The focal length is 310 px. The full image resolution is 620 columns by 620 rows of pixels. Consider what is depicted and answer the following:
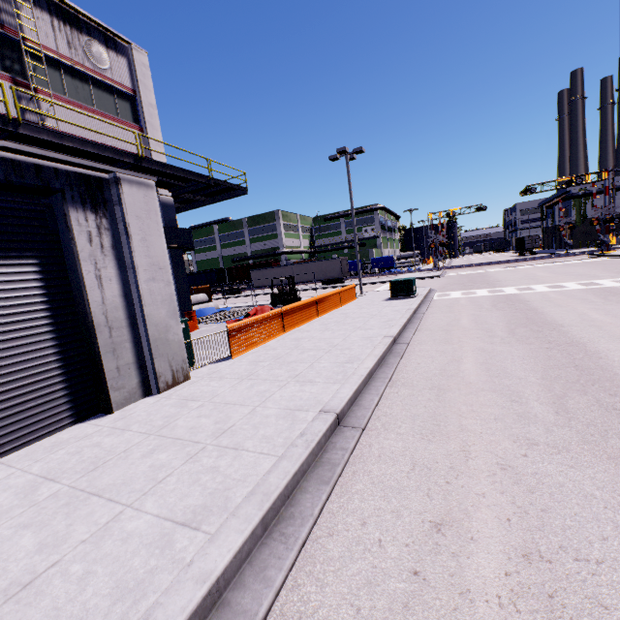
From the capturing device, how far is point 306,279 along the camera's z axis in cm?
4428

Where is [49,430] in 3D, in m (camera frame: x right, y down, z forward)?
(-4.70, 2.18, 5.60)

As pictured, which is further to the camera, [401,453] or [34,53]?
[34,53]

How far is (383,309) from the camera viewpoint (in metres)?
15.1

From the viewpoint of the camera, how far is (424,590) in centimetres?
246

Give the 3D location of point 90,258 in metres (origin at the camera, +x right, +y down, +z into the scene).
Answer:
(-4.33, -1.02, 6.11)

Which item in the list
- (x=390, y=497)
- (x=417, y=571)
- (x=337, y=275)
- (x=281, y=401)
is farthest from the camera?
(x=337, y=275)

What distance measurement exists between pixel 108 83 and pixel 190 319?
1200cm

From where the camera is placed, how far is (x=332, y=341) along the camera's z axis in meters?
9.93

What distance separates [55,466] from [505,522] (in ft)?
19.1

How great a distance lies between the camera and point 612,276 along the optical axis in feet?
58.3

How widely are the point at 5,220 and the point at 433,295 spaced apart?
18.8 meters

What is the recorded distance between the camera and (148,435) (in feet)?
16.8

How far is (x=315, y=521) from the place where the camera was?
323 cm

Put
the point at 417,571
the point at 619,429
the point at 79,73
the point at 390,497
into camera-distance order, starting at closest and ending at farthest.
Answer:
the point at 417,571 < the point at 390,497 < the point at 619,429 < the point at 79,73

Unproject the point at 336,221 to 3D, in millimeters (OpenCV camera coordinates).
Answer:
(6311, -20999, 73438)

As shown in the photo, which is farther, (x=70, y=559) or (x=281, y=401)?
(x=281, y=401)

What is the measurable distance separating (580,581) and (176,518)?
3545mm

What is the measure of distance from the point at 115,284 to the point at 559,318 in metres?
12.8

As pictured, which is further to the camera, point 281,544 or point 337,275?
point 337,275

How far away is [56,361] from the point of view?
575 centimetres

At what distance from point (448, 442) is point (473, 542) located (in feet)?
5.27

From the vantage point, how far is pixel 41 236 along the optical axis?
566 centimetres
